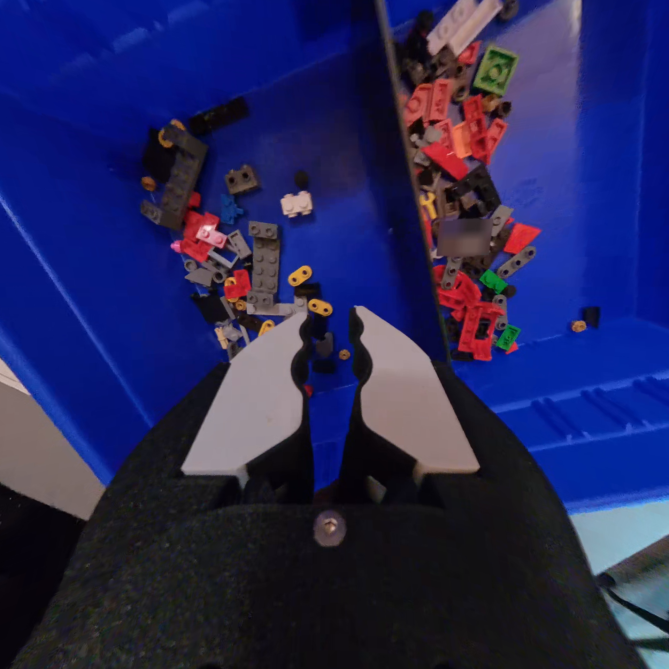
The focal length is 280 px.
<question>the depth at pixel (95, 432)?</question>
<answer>11.2 cm</answer>
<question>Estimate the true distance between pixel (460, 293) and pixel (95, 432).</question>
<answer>19.3 cm</answer>
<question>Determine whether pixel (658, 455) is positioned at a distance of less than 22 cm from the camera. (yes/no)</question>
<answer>yes</answer>
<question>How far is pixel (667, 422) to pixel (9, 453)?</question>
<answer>44.3 cm</answer>
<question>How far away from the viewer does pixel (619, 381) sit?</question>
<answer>14.1 cm</answer>
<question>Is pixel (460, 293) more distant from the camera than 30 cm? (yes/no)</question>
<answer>no</answer>
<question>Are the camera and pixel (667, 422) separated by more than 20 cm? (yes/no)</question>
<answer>no</answer>
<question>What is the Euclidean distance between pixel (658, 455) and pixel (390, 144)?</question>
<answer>16.1 cm</answer>
